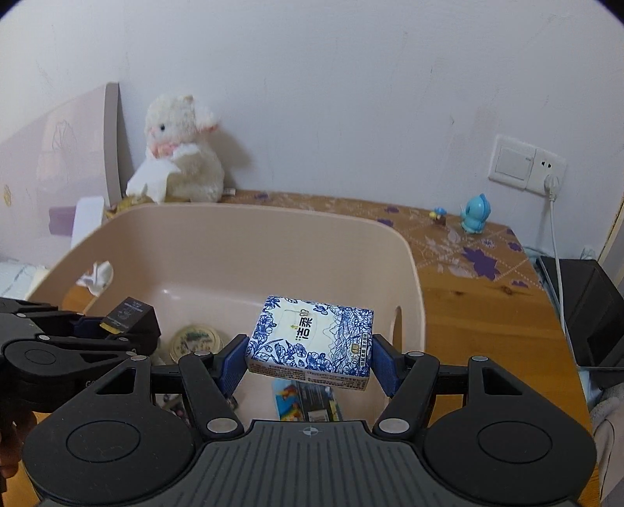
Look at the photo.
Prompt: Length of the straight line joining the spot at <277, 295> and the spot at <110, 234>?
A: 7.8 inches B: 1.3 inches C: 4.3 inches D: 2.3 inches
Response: A

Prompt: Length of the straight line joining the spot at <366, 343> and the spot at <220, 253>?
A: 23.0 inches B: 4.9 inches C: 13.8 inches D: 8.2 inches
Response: D

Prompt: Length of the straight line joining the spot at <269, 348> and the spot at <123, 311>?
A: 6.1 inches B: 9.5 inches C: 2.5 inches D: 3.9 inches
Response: A

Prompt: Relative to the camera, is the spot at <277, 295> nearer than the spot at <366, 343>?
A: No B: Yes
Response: A

